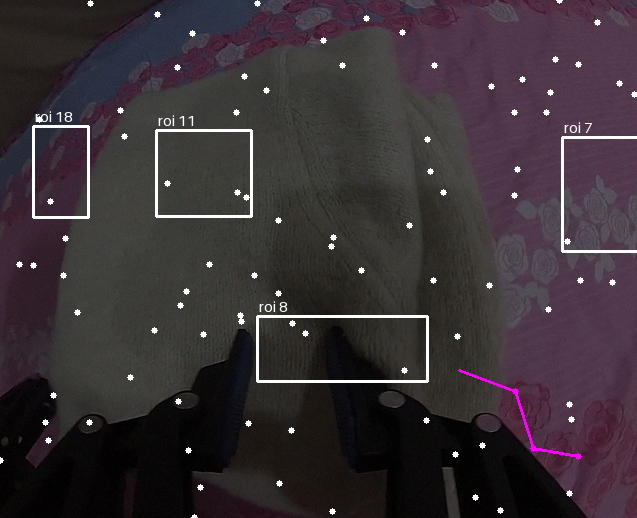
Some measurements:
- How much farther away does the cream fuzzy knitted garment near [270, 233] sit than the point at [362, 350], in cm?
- approx. 3.0 cm
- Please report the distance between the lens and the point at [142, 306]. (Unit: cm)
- approx. 13.5 cm
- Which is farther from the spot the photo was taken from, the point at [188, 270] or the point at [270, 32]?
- the point at [270, 32]
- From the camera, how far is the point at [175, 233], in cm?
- approx. 14.8 cm
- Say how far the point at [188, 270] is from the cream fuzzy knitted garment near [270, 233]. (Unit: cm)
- approx. 4.3 cm
